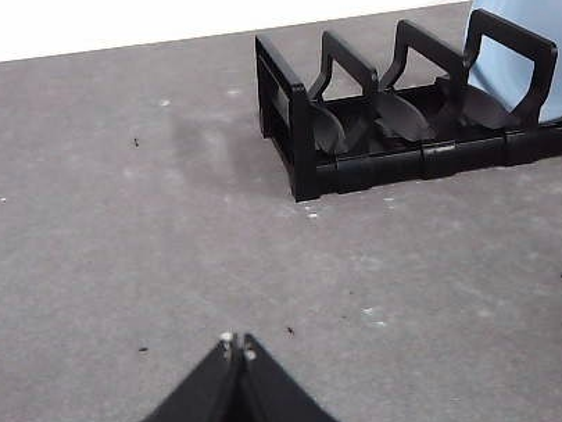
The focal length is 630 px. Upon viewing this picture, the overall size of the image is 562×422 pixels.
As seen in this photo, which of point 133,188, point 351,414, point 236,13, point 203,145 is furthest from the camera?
point 236,13

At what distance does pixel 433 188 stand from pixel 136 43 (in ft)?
1.517

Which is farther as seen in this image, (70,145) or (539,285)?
(70,145)

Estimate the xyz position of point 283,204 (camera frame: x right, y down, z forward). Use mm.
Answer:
(2, -4, 417)

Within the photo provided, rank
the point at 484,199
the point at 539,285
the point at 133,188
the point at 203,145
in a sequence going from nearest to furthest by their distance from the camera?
the point at 539,285 → the point at 484,199 → the point at 133,188 → the point at 203,145

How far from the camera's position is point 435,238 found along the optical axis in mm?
376

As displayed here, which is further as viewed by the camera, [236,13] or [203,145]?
[236,13]

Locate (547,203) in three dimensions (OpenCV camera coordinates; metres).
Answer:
(0.163, -0.004, 0.401)

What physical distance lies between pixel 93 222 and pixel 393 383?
22.4cm

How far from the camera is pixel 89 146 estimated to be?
509 millimetres

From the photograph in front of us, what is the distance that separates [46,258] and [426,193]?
24.4cm

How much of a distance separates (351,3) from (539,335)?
58.0 centimetres

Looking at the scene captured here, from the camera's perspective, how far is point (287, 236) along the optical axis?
38.5 cm

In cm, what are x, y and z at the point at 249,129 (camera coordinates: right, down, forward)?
(-2.6, -6.7, 51.9)

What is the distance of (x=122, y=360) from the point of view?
11.83 inches

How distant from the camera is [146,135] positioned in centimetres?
52.2

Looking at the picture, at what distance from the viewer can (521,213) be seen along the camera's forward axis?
39.4 cm

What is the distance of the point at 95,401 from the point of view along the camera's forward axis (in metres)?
0.280

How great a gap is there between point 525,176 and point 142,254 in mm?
255

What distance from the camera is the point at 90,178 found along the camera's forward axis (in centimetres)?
46.1

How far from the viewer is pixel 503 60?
1.711ft

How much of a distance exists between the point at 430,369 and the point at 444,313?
0.135 ft

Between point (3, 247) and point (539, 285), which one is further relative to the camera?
point (3, 247)
